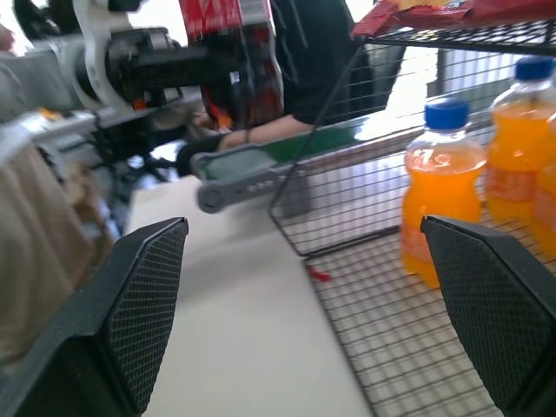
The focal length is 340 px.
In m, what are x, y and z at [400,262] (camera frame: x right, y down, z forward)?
(0.126, 0.055, 0.343)

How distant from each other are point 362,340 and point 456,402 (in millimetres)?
75

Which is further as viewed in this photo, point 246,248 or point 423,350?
point 246,248

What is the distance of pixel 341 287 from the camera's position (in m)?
0.331

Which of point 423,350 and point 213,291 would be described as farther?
point 213,291

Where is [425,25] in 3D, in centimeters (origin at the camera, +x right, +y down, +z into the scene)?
(9.2, -11.1, 20.6)

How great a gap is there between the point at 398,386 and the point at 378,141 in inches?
11.89

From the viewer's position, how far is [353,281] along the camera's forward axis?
335 millimetres

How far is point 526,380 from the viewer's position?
0.062 meters

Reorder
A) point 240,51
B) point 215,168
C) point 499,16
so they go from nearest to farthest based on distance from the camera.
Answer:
point 499,16, point 240,51, point 215,168

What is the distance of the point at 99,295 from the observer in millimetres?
60

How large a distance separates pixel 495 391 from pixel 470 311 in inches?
0.64

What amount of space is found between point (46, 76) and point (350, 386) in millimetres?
350

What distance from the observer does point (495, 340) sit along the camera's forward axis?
0.070m

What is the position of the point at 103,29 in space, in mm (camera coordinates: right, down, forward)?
(-136, -142, 269)

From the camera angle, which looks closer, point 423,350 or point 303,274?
point 423,350

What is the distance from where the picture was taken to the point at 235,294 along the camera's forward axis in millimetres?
349

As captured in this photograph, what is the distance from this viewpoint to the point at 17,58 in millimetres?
280

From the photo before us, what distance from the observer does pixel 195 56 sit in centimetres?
24.7

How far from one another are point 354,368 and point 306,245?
0.163 meters

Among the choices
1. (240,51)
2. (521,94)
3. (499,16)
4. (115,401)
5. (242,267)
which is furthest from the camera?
(242,267)

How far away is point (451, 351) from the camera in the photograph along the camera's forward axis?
0.252 metres
